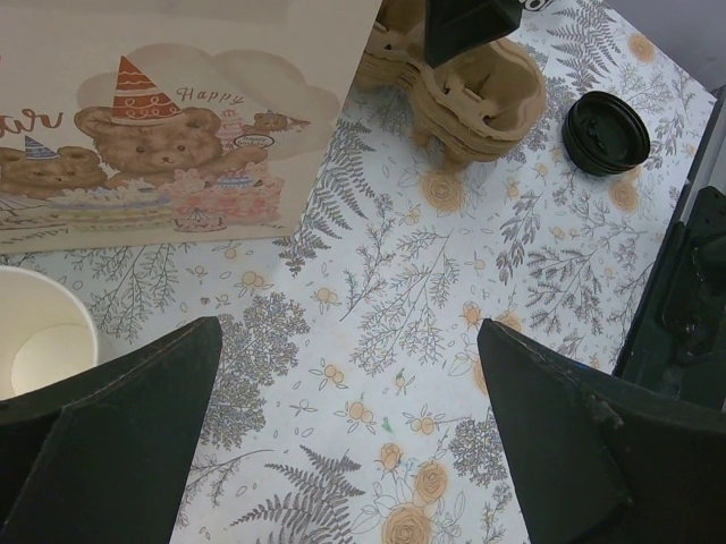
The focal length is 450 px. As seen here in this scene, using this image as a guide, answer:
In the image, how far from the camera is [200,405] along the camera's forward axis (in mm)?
131

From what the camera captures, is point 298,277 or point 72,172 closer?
point 72,172

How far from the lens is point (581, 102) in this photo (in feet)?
1.515

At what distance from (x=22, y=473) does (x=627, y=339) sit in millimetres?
494

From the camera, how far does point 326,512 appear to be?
32.2 centimetres

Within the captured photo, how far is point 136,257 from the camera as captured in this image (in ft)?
1.072

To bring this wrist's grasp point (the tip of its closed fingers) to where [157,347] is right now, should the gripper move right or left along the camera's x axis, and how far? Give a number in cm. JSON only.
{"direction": "left", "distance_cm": 4.8}

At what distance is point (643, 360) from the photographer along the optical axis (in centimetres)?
43.7

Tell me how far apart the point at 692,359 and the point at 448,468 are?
29.6 cm

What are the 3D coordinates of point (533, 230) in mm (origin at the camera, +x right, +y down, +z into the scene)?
(176, -45, 434)

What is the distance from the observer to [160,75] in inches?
6.48

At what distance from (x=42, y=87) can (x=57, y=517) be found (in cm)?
15.3

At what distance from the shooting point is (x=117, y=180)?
0.229 meters

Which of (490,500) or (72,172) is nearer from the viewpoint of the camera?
(72,172)

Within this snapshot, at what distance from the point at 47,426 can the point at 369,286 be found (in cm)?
31.2

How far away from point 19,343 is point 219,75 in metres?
0.236

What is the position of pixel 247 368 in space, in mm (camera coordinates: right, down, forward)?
(-79, 69, 330)

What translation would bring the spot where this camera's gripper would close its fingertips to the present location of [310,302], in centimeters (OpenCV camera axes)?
(-3.4, 0.3, 20.6)

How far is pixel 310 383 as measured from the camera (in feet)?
1.117

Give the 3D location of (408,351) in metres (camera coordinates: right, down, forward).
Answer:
(0.045, 0.063, 0.369)

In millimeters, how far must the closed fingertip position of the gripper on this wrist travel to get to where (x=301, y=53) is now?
105

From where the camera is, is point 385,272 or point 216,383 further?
point 385,272

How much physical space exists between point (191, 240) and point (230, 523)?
20.3cm

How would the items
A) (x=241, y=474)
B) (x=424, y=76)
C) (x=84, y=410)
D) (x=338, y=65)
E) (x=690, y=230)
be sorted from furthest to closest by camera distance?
(x=690, y=230)
(x=424, y=76)
(x=241, y=474)
(x=338, y=65)
(x=84, y=410)

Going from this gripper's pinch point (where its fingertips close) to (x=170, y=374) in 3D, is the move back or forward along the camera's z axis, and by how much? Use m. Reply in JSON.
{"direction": "back", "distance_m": 0.040}

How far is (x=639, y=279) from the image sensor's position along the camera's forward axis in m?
0.458

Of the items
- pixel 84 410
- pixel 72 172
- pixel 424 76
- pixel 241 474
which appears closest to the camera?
pixel 84 410
